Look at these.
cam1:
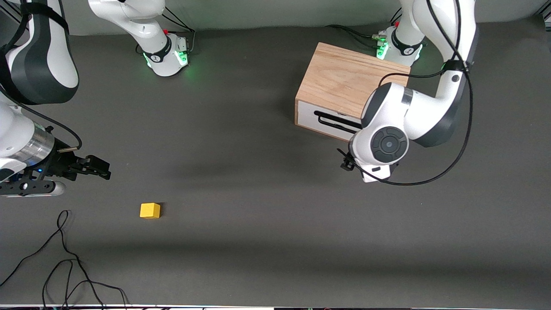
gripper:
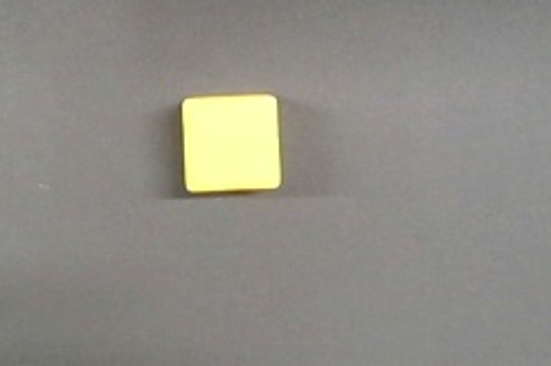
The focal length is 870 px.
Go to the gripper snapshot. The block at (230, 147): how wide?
5.1 cm.
